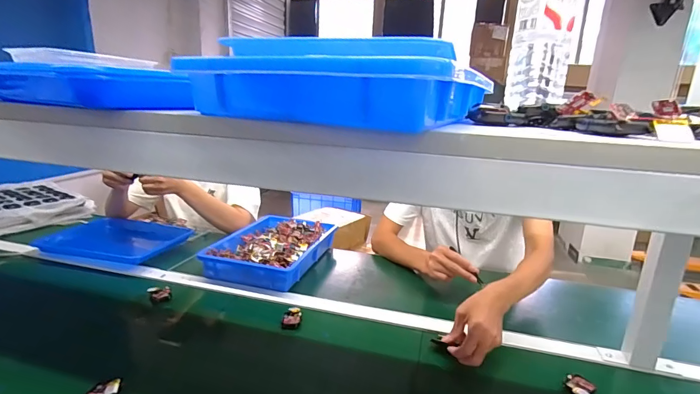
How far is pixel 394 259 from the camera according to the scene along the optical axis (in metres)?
1.012

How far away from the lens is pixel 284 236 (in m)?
1.021

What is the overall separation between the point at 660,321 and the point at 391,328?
44.6 centimetres

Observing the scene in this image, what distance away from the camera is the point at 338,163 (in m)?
0.283

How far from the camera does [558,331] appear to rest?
1.953m

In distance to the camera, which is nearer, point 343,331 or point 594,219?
point 594,219

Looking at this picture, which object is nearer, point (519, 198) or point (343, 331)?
point (519, 198)

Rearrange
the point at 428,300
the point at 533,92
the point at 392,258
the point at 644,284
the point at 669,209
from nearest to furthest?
the point at 669,209 < the point at 533,92 < the point at 644,284 < the point at 428,300 < the point at 392,258

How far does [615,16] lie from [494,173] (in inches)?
101.22

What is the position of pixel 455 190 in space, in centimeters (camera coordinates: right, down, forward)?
(7.7, -0.5, 27.3)

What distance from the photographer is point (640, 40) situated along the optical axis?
1941 millimetres

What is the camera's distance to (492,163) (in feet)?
0.845

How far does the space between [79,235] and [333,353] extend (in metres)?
0.828

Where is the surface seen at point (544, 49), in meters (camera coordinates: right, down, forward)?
(0.238, -0.181, 0.458)

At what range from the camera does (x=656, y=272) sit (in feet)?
1.972

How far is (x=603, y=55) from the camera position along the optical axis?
226.4 centimetres

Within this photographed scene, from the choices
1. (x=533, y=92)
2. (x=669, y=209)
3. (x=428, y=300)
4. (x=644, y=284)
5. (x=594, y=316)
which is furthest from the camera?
(x=594, y=316)

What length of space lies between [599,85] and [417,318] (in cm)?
224.5

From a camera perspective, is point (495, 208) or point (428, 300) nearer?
point (495, 208)

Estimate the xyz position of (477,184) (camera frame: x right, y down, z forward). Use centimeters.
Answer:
(9.0, -0.9, 26.5)

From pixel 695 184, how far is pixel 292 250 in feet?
2.602

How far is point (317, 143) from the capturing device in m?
0.278

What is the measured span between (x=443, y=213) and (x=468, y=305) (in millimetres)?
426
